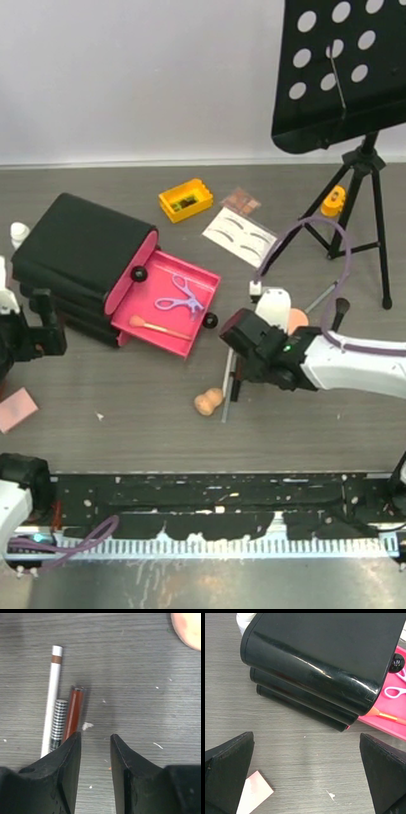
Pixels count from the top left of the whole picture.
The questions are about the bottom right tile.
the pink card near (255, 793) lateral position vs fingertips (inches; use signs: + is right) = -3.8
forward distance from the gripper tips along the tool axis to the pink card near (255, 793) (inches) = 0.8
